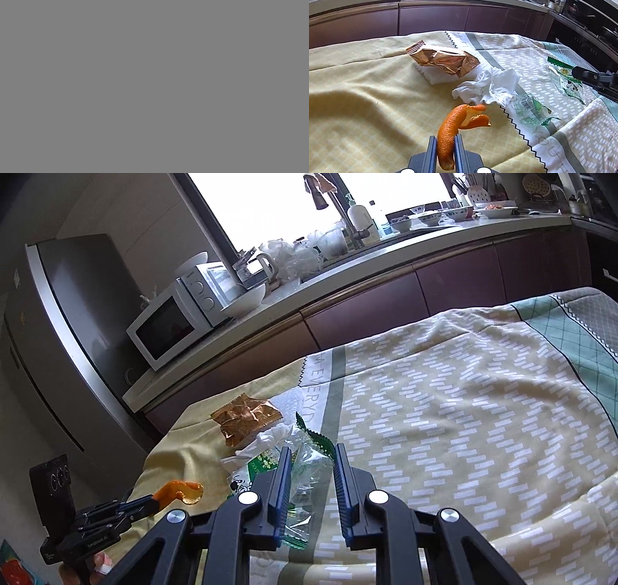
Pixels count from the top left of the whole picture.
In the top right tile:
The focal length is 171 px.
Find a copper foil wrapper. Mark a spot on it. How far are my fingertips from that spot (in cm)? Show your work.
Where the fingertips would meet: at (443, 142), depth ≈ 13.1 cm
Copper foil wrapper: at (442, 59), depth ≈ 23.4 cm
Ahead = object depth − fingertip depth = 23.4 − 13.1 = 10.3 cm
Right of the fingertips ≈ -0.2 cm
Down from the fingertips ≈ -8.8 cm
Total distance = √(ahead² + right² + down²) = √(10.3² + (-0.2)² + (-8.8)²) = 13.5 cm
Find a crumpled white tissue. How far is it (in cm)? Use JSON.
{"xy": [486, 85], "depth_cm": 23.2}
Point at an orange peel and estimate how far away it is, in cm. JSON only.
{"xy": [452, 132], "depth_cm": 12.6}
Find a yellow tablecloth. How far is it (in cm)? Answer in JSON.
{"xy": [332, 112], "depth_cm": 17.4}
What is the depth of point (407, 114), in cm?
19.9
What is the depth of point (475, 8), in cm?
71.0
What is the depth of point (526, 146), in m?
0.19
